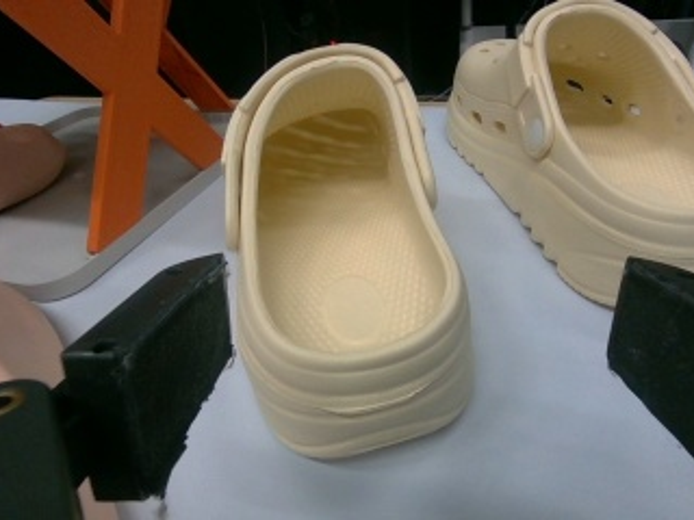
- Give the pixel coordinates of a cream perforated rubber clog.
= <352, 282>
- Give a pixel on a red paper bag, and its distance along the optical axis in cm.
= can't see any red paper bag
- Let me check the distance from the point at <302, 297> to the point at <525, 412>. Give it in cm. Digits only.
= 9.5
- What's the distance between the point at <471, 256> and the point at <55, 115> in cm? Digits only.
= 51.2
